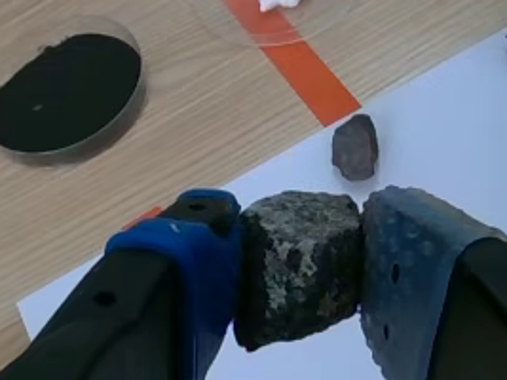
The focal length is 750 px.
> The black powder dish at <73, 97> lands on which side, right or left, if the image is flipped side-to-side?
Right.
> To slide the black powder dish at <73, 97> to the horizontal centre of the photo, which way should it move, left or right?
Right.
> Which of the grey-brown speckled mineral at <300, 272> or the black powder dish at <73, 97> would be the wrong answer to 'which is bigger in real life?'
The grey-brown speckled mineral.
